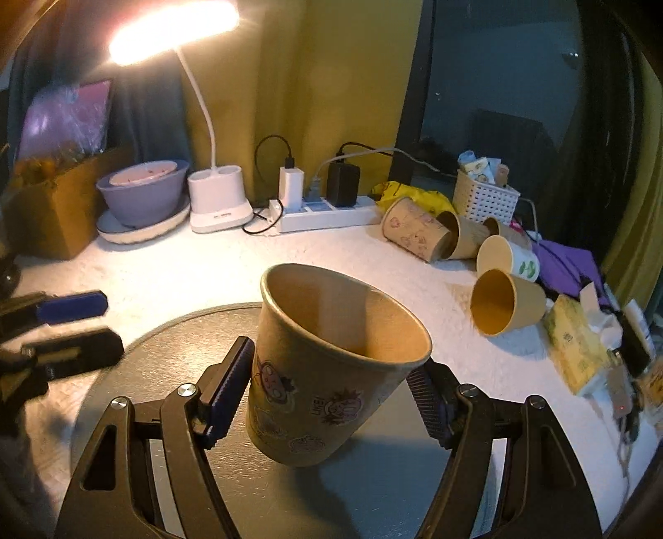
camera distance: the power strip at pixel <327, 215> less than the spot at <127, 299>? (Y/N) N
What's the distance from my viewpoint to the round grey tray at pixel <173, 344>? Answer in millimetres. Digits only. 191
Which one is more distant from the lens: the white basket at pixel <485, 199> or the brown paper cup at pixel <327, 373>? white basket
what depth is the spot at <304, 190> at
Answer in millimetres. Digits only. 404
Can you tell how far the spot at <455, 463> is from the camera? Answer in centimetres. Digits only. 4.6
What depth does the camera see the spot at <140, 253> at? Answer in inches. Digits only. 11.3
